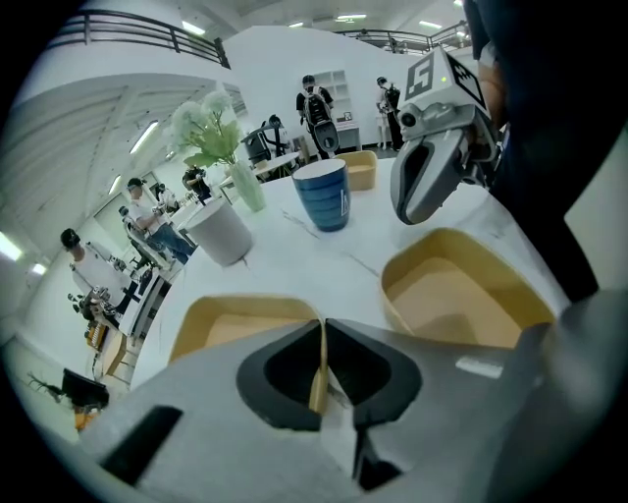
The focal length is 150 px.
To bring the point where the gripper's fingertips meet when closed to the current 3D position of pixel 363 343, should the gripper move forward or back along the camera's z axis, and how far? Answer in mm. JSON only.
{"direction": "back", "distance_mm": 41}

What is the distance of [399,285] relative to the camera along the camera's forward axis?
0.138 meters

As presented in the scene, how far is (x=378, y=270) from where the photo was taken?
167mm

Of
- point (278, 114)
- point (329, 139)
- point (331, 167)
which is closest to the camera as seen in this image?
point (331, 167)

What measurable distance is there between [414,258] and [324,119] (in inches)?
88.98

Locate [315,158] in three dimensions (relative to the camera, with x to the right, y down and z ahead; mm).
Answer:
(-72, -2070, 3151)

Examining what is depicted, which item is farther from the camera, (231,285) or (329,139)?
(329,139)

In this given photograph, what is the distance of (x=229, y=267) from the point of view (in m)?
0.237

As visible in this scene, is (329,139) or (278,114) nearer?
(329,139)

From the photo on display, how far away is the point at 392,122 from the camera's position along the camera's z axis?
7.711 feet

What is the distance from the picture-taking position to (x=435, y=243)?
13.5 centimetres

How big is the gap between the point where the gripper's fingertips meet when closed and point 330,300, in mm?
48

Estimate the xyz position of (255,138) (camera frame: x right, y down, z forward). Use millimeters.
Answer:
(-1029, -1791, 1992)

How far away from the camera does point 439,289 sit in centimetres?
12.3

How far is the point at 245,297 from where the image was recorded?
0.138 metres

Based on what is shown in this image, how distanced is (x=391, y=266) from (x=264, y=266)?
176 millimetres

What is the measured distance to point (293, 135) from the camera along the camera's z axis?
2.769 m

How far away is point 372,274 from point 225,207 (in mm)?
235

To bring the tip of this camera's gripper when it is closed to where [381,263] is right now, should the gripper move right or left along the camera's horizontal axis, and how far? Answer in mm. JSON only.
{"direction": "right", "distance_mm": 68}

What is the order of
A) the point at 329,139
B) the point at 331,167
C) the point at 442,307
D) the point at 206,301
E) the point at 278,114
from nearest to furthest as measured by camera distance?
the point at 442,307 < the point at 206,301 < the point at 331,167 < the point at 329,139 < the point at 278,114

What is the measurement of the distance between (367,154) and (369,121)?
11.938 ft

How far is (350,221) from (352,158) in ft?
0.868

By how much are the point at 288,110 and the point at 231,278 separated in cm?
371.9

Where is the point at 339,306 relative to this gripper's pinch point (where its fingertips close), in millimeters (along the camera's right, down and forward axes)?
(14, 9, 40)

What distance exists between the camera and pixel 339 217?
0.210 meters

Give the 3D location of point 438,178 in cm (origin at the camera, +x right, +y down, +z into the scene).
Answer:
(10.5, -6.1, 10.2)

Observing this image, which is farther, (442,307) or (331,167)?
(331,167)
